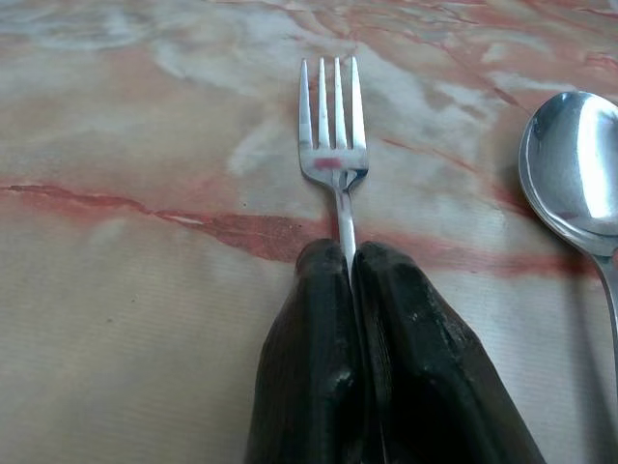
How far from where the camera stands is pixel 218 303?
99 mm

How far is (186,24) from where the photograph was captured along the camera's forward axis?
0.595 feet

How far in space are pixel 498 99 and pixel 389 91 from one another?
4.4 cm

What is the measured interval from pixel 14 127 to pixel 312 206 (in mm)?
107

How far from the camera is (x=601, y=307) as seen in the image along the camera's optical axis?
101mm

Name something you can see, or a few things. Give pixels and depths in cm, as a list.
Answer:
- spoon [571,164]: 12.2 cm
- fork [332,164]: 13.2 cm

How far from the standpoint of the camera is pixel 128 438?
80mm

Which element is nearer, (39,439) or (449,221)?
(39,439)

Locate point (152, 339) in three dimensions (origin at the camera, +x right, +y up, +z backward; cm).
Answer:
(-3.7, -2.6, -9.3)

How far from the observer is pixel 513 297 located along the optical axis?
0.338 feet

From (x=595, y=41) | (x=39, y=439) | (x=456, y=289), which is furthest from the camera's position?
(x=595, y=41)

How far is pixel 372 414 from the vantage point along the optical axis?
2.67 inches

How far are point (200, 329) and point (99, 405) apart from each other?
2.5 centimetres

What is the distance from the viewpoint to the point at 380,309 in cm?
7.0

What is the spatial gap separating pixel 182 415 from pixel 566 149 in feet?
0.432

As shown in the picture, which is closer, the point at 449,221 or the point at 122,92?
the point at 449,221

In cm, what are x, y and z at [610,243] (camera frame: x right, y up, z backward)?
(8.7, -0.3, -11.3)

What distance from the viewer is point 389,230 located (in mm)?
115
